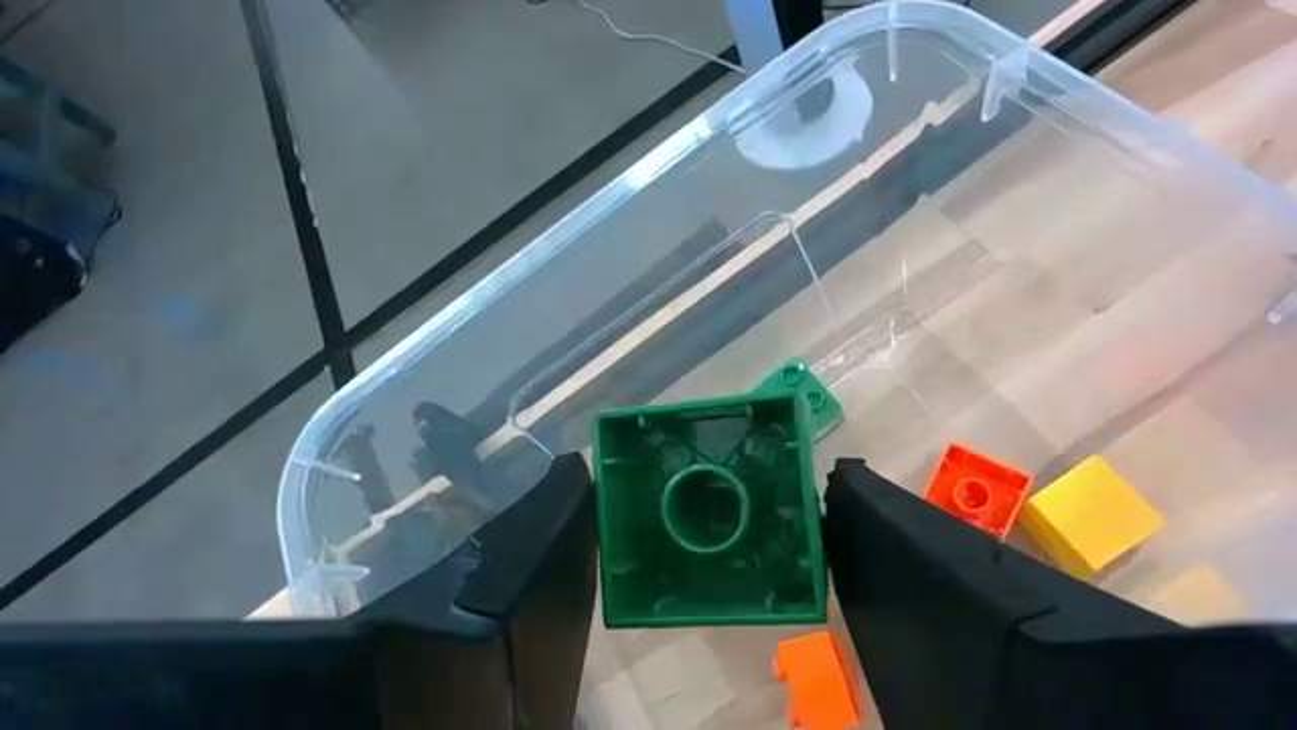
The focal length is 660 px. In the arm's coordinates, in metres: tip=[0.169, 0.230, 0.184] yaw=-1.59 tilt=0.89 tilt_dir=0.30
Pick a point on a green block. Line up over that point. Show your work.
Green block: pixel (708, 514)
Where the gripper would land: (715, 485)
Offset right in the picture ~ 0.001 m
Offset up in the picture ~ -0.007 m
Picture right, in the arm's axes = (cos(yaw), sin(yaw)) = (cos(-1.59), sin(-1.59)) = (-0.019, -1.000)
Picture up, in the arm's axes = (-sin(yaw), cos(yaw)) = (1.000, -0.019)
Move = offset right * picture right + offset up * picture up = 0.001 * (-0.019, -1.000) + (-0.007) * (1.000, -0.019) = (-0.007, -0.001) m
Goal = tip + move = (0.169, 0.230) + (-0.007, -0.001) = (0.162, 0.229) m
Distance to move = sqrt((-0.007)**2 + (-0.001)**2) = 0.007 m
Already lined up (within 0.02 m)? 0.007 < 0.02, so yes
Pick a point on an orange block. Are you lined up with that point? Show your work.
Orange block: pixel (975, 489)
Where the gripper would land: (715, 485)
Offset right in the picture ~ 0.055 m
Offset up in the picture ~ 0.042 m
Picture right, in the arm's axes = (cos(yaw), sin(yaw)) = (cos(-1.59), sin(-1.59)) = (-0.019, -1.000)
Picture up, in the arm's axes = (-sin(yaw), cos(yaw)) = (1.000, -0.019)
Move = offset right * picture right + offset up * picture up = 0.055 * (-0.019, -1.000) + 0.042 * (1.000, -0.019) = (0.041, -0.056) m
Goal = tip + move = (0.169, 0.230) + (0.041, -0.056) = (0.210, 0.174) m
Distance to move = sqrt(0.041**2 + (-0.056)**2) = 0.069 m
Lined up (within 0.02 m)? 0.069 >= 0.02, so no
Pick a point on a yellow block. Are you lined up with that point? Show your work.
Yellow block: pixel (1089, 509)
Where the gripper would land: (715, 485)
Offset right in the picture ~ 0.089 m
Offset up in the picture ~ 0.029 m (as if seen from straight overhead; perspective puts the point's pixel below the landing spot)
Picture right, in the arm's axes = (cos(yaw), sin(yaw)) = (cos(-1.59), sin(-1.59)) = (-0.019, -1.000)
Picture up, in the arm's axes = (-sin(yaw), cos(yaw)) = (1.000, -0.019)
Move = offset right * picture right + offset up * picture up = 0.089 * (-0.019, -1.000) + 0.029 * (1.000, -0.019) = (0.027, -0.090) m
Goal = tip + move = (0.169, 0.230) + (0.027, -0.090) = (0.196, 0.140) m
Distance to move = sqrt(0.027**2 + (-0.090)**2) = 0.094 m
Lined up (within 0.02 m)? 0.094 >= 0.02, so no
